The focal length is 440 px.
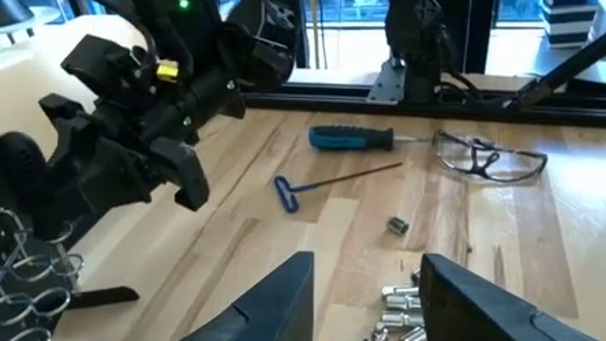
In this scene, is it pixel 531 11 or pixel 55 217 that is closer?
pixel 55 217

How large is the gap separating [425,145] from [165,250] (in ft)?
1.245

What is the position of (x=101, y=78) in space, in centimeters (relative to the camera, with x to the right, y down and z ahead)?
(-14.6, -6.7, 33.1)

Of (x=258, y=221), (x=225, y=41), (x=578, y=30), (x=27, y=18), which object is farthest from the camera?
(x=578, y=30)

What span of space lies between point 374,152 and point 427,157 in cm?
7.5

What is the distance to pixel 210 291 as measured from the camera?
44.4 cm

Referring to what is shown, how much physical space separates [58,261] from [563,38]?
3.154 metres

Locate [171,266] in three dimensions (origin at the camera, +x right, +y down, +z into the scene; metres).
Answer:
(-0.143, 0.105, 0.480)

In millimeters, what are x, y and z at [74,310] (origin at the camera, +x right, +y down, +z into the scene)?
(-229, 141, 442)

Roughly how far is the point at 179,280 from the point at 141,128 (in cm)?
18.4

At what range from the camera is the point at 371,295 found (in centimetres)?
41.5

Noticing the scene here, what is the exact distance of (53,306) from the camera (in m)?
0.340

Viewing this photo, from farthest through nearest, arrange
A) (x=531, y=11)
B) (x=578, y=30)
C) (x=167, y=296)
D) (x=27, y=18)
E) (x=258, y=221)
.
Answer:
(x=531, y=11), (x=578, y=30), (x=27, y=18), (x=258, y=221), (x=167, y=296)

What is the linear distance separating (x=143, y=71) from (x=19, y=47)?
4.289ft

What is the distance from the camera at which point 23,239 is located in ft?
1.179

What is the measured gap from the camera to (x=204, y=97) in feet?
1.294

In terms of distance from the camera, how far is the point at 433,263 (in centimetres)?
9.6

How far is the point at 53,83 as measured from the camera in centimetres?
104.7

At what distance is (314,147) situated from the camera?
2.167ft

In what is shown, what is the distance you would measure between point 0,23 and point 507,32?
9.859 ft

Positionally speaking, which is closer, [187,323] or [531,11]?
[187,323]

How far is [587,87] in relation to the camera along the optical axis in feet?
2.209

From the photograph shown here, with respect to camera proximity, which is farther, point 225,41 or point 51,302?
point 225,41
